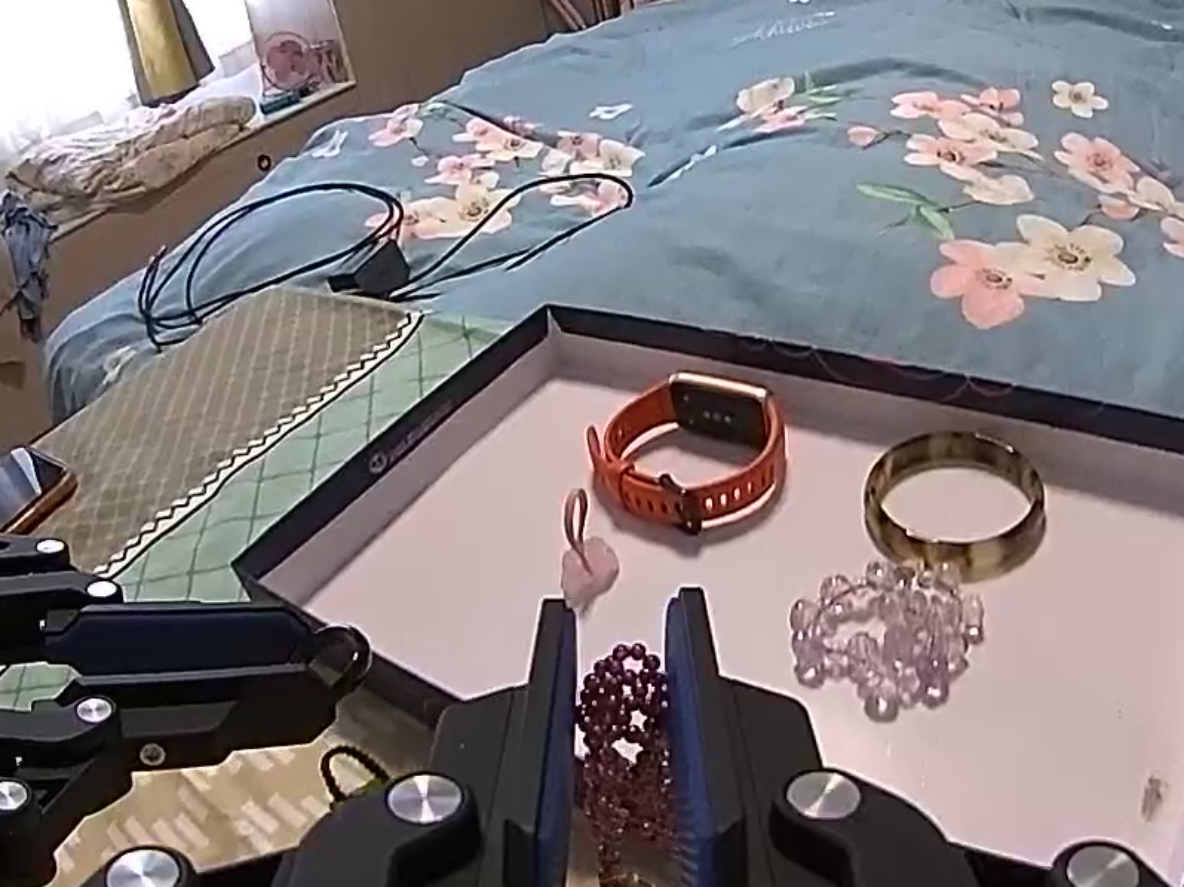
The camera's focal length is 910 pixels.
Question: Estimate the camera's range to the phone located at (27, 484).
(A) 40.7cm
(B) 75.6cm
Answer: A

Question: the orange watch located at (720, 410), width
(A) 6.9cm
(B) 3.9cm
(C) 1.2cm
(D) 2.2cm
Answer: A

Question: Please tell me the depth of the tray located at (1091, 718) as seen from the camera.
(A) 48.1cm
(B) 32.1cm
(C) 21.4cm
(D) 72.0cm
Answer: C

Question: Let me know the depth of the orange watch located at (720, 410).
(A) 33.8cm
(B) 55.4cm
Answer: A

